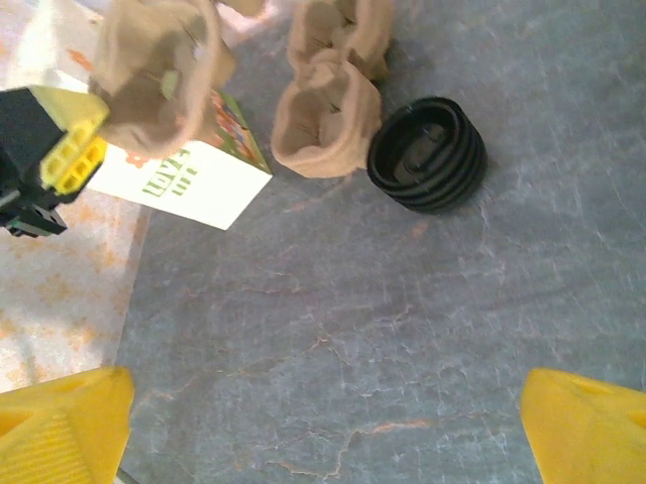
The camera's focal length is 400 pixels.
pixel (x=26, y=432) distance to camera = 2.5 in.
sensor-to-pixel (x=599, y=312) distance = 10.6 in.
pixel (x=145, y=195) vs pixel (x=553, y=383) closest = Pixel (x=553, y=383).
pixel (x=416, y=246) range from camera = 14.5 in.
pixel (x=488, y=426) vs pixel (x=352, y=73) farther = Pixel (x=352, y=73).
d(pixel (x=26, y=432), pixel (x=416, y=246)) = 13.1 in.
